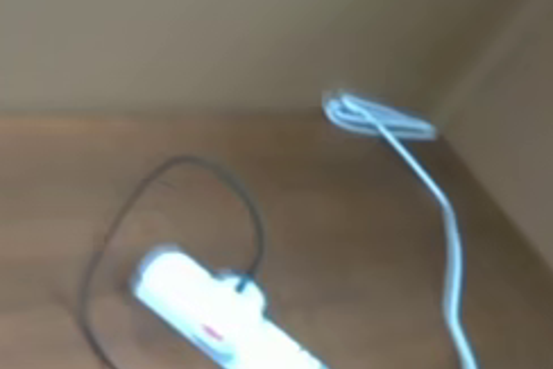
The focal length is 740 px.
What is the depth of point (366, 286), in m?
0.815
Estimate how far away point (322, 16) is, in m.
0.873
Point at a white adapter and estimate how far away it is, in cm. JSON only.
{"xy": [211, 304], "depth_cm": 62.4}
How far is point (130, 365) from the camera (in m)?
0.609
